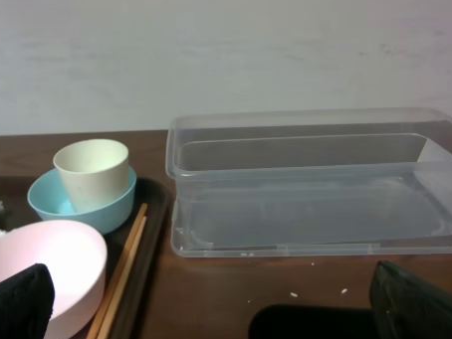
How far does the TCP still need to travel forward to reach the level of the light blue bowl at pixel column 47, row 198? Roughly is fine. around 25 cm
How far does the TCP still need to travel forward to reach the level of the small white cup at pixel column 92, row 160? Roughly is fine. around 27 cm
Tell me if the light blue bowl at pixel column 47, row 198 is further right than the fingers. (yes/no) no
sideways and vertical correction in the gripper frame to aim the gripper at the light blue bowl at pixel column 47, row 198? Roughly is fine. left by 18 cm and down by 11 cm
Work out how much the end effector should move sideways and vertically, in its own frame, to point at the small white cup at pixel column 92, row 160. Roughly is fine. left by 13 cm and down by 7 cm
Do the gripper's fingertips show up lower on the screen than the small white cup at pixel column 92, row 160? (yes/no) yes
